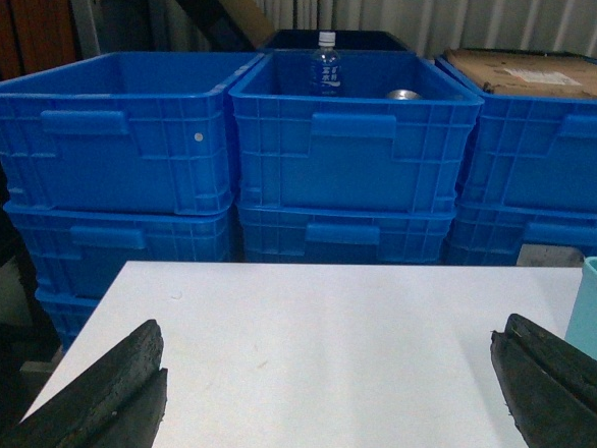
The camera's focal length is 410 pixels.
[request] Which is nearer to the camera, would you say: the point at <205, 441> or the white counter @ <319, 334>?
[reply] point at <205, 441>
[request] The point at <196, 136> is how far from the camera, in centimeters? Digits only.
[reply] 50.7
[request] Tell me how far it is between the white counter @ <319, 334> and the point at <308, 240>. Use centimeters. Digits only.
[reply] 18.6
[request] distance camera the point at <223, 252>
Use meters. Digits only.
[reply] 0.608
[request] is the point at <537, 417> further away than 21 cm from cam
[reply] No.
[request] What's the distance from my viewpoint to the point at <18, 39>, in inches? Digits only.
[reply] 31.4
